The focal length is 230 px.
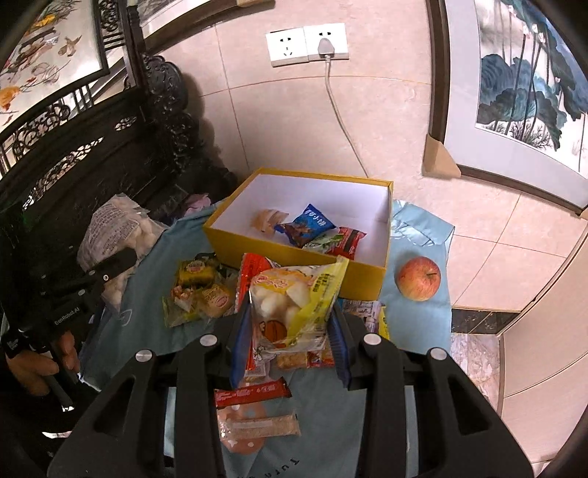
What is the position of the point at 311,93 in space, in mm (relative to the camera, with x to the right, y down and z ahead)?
(45, -324, 422)

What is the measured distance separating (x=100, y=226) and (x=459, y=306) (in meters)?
1.138

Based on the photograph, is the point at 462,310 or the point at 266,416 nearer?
the point at 266,416

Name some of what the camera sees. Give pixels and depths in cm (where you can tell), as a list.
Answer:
- yellow box [294, 253]: 33.6 cm
- apple [419, 279]: 32.0 cm
- red bar [253, 393]: 28.0 cm
- blue packet [307, 224]: 50.0 cm
- tabletop [422, 323]: 32.2 cm
- smaller yellow-and-clear snack packet [294, 305]

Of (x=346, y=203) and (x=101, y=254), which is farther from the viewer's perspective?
(x=346, y=203)

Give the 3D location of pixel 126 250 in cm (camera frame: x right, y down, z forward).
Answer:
(-14.2, 0.9, 15.8)

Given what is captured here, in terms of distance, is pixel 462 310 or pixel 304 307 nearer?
pixel 304 307

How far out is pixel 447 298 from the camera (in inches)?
13.59

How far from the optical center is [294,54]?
1.181 feet

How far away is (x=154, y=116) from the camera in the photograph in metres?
0.473

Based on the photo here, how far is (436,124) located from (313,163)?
0.320 meters

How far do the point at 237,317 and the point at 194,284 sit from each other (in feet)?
1.262

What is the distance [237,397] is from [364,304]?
0.823 feet

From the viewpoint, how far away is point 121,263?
0.156 meters

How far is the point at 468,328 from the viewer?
84.3 cm

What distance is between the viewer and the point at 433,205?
20.14 inches

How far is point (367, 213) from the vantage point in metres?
0.492

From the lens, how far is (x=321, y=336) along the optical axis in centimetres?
11.0
